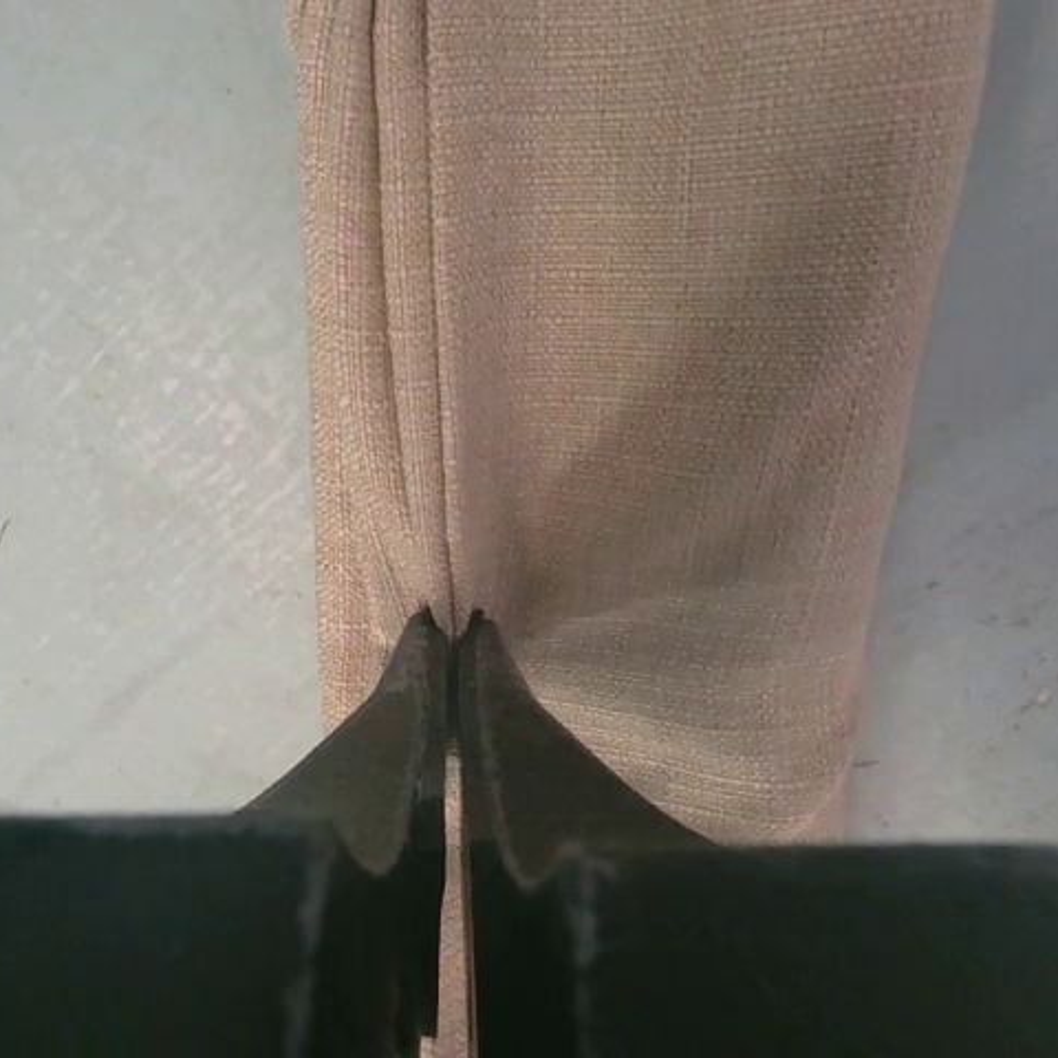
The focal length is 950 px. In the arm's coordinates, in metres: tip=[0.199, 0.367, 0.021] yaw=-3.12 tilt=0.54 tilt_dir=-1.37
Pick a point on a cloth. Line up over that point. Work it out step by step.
Cloth: at (629, 199)
Spot straight below the gripper: (460, 613)
Gap right in the picture ≈ 0.023 m
Gap up in the picture ≈ 0.065 m
Picture right, in the arm's axes = (cos(yaw), sin(yaw)) = (cos(-3.12), sin(-3.12)) = (-1.000, -0.022)
Picture up, in the arm's axes = (-sin(yaw), cos(yaw)) = (0.022, -1.000)
Move = gap right × picture right + gap up × picture up = 0.023 × (-1.000, -0.022) + 0.065 × (0.022, -1.000) = (-0.022, -0.066) m
Target = tip + move = (0.199, 0.367) + (-0.022, -0.066) = (0.177, 0.301) m
Distance to move = √((-0.022)² + (-0.066)²) = 0.070 m
Lined up before moving (within 0.02 m)? 0.070 ≥ 0.02, so no
